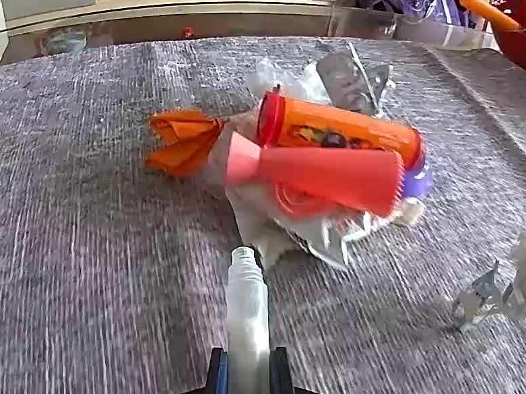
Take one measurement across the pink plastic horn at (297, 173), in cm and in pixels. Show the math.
Real size ≈ 8.9 cm
Edge pixels: (227, 165), (401, 185)
Size in the image = √((401 − 227)² + (185 − 165)²) = 175 px
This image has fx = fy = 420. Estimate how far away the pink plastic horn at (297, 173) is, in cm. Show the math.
Depth = focal length × real size ÷ size in the image = 420 × 8.9 ÷ 175 = 21.4 cm
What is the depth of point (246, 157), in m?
0.205
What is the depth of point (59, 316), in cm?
18.5
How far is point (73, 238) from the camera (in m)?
0.214
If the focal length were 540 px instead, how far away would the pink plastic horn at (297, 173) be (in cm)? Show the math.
Depth = focal length × real size ÷ size in the image = 540 × 8.9 ÷ 175 = 27.5 cm
